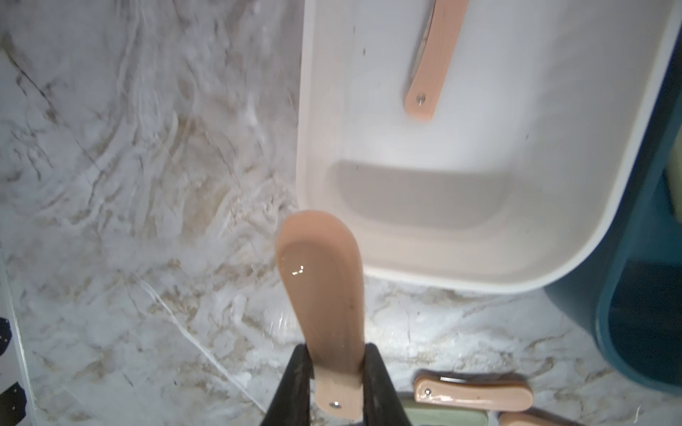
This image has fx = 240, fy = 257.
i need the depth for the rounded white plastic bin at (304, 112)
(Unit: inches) ~4.9 in.
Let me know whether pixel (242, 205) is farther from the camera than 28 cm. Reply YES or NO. NO.
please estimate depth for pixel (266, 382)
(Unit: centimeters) ~23.9 cm.
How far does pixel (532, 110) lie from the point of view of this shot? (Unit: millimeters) ~163 mm.
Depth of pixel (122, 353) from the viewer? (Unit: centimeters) ~25.0 cm.
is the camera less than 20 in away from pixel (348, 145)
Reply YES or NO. YES.
